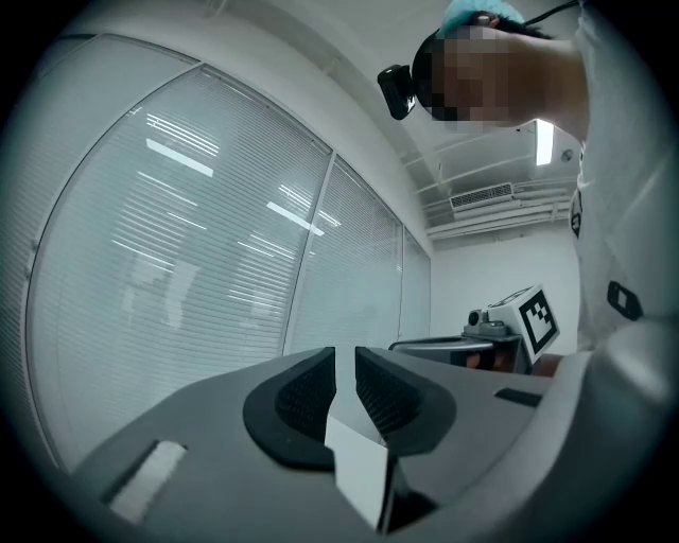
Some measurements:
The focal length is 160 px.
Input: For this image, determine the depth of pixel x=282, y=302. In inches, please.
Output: 26.9in.
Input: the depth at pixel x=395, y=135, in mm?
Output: 1690mm.
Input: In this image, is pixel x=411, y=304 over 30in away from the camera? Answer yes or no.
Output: Yes.
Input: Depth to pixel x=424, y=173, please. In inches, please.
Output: 83.3in.
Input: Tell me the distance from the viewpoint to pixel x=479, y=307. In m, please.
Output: 1.794m.
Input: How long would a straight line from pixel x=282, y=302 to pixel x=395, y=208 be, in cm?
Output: 147.2cm.
